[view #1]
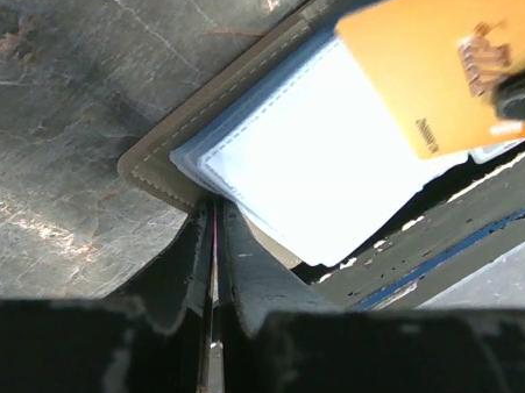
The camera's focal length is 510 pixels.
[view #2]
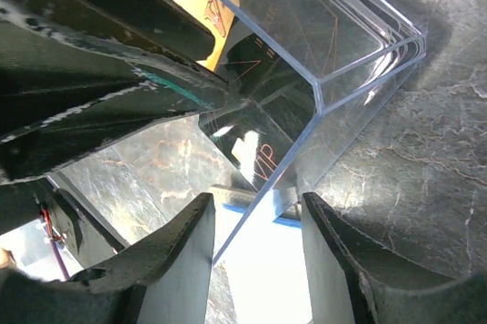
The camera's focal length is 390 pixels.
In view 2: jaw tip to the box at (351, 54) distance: 62 millimetres
